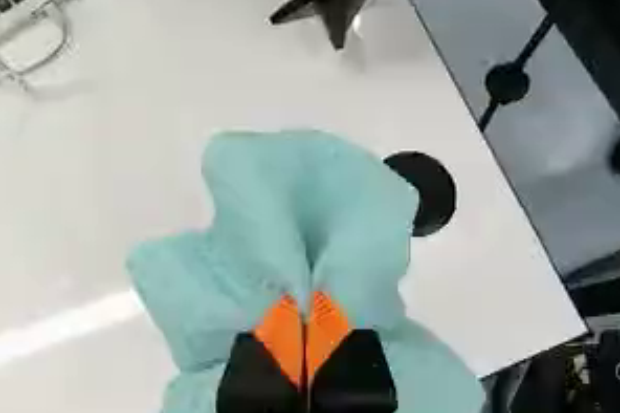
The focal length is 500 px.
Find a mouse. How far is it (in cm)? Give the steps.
Position in the image: (432, 175)
Opposite edges: (411, 151), (441, 227)
Size in the image = sqrt((441 - 411)**2 + (227 - 151)**2) = 82 px
Actual size ~ 8.4 cm
Distance from the camera = focal length * actual size / size in the image = 500 * 8.4 / 82 = 51.2 cm
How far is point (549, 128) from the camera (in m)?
1.347
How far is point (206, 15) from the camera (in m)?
0.563
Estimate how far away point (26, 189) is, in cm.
51.3
